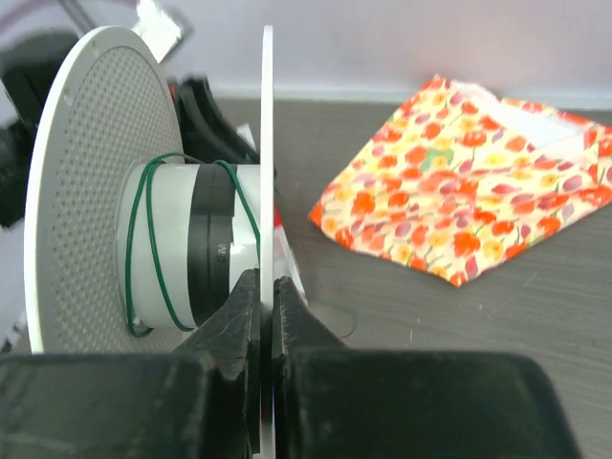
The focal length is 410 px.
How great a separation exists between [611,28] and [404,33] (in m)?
0.290

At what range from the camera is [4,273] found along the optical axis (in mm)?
821

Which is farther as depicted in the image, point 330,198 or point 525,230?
point 330,198

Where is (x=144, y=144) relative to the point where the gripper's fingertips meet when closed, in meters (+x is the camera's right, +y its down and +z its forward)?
(-0.062, -0.060, 0.041)

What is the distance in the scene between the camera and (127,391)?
1.26 inches

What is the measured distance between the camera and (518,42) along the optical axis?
0.680m

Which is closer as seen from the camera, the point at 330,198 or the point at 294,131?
the point at 330,198

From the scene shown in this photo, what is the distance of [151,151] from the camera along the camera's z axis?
198mm

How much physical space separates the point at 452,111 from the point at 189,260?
0.704 m

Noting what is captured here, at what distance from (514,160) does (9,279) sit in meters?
1.000

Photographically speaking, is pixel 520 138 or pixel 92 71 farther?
pixel 520 138

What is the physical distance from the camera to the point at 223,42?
85.5cm

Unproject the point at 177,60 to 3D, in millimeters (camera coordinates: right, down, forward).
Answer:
(-298, -390, 938)

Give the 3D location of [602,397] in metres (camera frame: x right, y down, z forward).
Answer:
(0.360, 0.204, 0.521)

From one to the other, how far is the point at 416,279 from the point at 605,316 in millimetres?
240

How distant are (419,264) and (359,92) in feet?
1.320

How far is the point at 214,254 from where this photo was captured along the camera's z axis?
6.36 inches

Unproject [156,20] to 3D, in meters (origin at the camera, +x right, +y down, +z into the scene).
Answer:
(-0.121, -0.168, 0.325)

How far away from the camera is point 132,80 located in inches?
6.84

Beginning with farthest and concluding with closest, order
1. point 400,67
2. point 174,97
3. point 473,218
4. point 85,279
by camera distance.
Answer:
point 400,67 → point 473,218 → point 174,97 → point 85,279

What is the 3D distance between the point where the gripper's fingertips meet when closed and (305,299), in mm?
533

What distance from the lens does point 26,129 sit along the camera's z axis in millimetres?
354

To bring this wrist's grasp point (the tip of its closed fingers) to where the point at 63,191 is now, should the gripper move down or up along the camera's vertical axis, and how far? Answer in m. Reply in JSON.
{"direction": "up", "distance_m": 0.031}

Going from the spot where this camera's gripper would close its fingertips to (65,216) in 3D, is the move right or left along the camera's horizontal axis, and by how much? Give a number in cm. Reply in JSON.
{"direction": "left", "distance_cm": 6.0}

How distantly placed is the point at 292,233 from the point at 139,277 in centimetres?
57.9

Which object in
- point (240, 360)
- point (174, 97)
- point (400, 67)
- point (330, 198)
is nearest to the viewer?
point (240, 360)

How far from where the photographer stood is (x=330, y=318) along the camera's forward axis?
65.0cm
